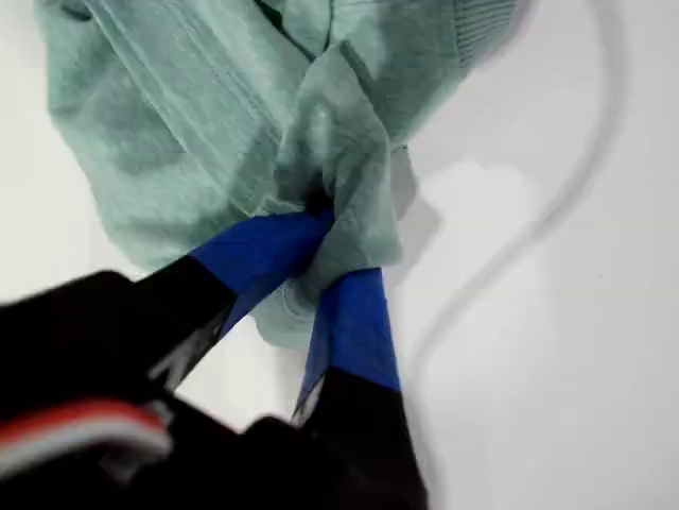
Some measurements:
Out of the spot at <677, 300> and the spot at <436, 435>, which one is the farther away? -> Looks like the spot at <436, 435>.
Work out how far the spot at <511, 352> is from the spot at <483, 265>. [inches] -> Roughly 1.4 in.
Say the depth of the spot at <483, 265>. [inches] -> The camera is 7.0 in from the spot at <483, 265>.
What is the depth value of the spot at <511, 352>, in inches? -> About 7.3 in from the camera.
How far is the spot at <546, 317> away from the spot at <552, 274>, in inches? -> My estimate is 0.6 in.
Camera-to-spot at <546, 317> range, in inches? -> Depth: 7.0 in.
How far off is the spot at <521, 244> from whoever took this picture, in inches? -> About 6.7 in.
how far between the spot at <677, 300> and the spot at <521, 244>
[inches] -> It's about 1.9 in.
